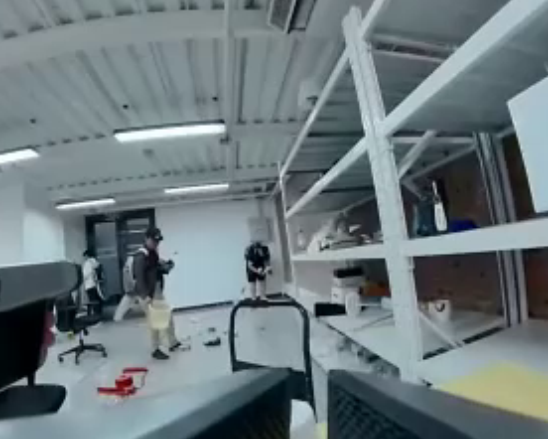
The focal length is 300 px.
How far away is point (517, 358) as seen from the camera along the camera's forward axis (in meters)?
0.698

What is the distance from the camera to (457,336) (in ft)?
3.418

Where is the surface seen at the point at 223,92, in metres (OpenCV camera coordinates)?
(-0.582, -1.407, 3.208)

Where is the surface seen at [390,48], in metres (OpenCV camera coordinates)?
(0.487, -0.751, 1.140)

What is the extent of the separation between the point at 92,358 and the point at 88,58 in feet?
11.514

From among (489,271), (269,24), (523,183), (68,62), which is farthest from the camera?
(68,62)

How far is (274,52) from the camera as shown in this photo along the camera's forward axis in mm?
2602

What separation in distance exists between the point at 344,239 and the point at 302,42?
6.289 ft

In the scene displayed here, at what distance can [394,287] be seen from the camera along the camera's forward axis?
983mm

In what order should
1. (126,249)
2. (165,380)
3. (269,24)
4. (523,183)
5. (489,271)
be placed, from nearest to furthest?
(523,183) < (489,271) < (269,24) < (165,380) < (126,249)

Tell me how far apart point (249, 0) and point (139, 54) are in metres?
1.087

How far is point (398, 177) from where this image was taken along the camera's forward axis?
96.1 centimetres

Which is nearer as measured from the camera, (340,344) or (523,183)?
(523,183)

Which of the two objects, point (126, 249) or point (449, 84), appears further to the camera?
point (126, 249)

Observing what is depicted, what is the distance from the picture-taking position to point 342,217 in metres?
2.605

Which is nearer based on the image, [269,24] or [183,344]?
[269,24]

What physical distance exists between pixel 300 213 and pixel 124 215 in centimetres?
393.4

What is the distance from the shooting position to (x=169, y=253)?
207.93 inches

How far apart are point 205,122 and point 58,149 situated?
7.903ft

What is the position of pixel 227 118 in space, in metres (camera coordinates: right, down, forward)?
(-0.551, -1.164, 3.379)

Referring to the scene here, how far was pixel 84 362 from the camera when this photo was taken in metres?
3.350

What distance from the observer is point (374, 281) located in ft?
7.930

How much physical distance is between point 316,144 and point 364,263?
116.1cm
